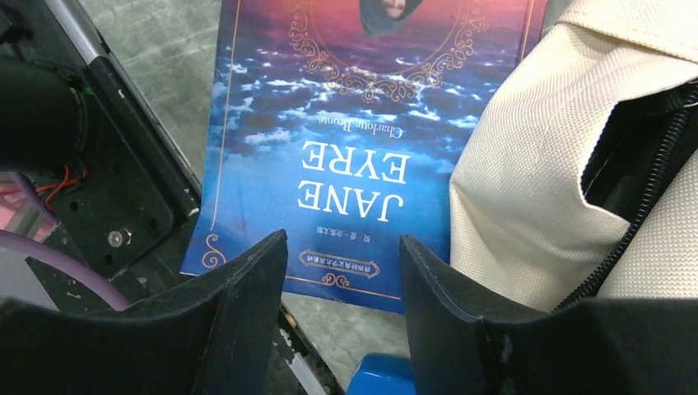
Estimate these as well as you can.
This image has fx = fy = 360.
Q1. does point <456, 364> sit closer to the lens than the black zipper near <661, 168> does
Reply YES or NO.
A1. YES

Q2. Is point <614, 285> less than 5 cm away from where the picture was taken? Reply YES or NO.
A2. NO

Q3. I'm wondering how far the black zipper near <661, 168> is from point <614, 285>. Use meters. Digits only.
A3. 0.038

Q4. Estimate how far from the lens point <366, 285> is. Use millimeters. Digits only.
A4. 172

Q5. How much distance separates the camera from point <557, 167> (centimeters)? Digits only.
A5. 11.1

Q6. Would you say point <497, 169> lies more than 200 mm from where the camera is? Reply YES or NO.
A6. NO

